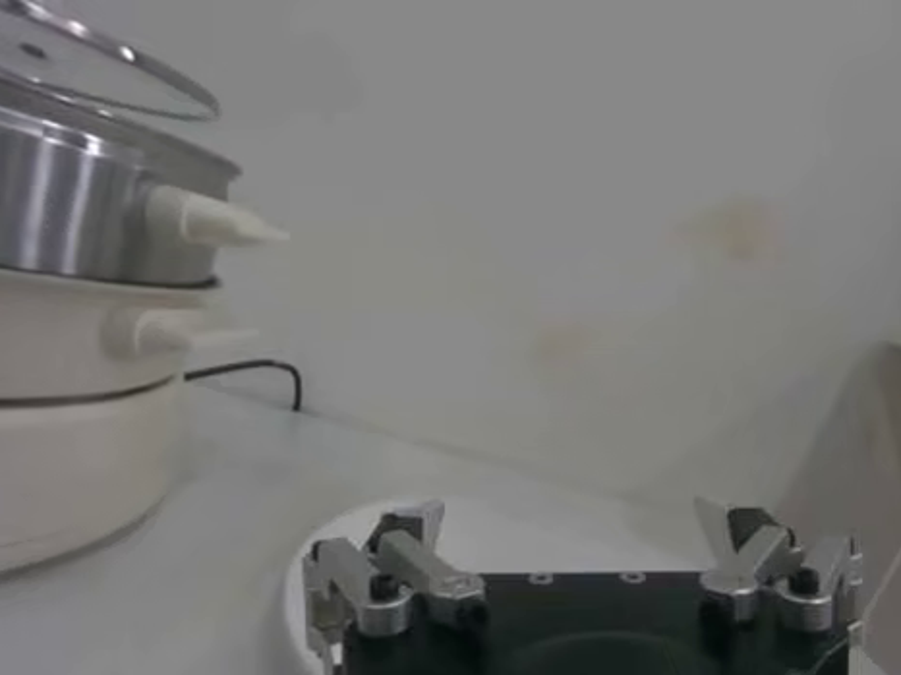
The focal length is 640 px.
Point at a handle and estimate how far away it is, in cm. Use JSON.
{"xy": [192, 219], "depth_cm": 30.3}
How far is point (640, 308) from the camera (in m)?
0.706
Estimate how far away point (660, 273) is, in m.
0.704
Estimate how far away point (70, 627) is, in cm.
28.4
